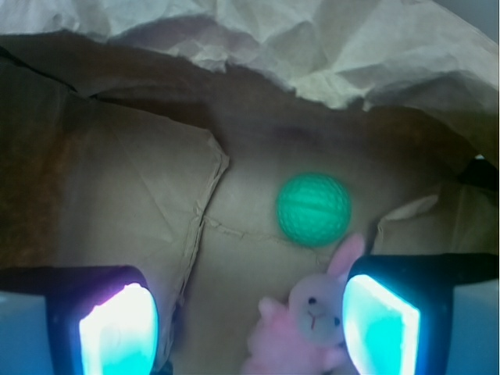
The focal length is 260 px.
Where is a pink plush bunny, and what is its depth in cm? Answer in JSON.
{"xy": [308, 320], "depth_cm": 12.3}
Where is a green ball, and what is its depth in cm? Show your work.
Location: (312, 208)
Edge pixels: (276, 210), (351, 210)
Span in the image = 351 - 276 = 75 px
Physical span ≈ 3.5 cm
Depth = focal length · physical span / span in the image = 260 · 3.5 / 75 = 12.1 cm
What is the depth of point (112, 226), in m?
0.156
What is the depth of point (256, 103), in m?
0.143
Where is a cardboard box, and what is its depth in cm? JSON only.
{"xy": [117, 196], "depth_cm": 15.8}
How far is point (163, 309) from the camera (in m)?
0.150
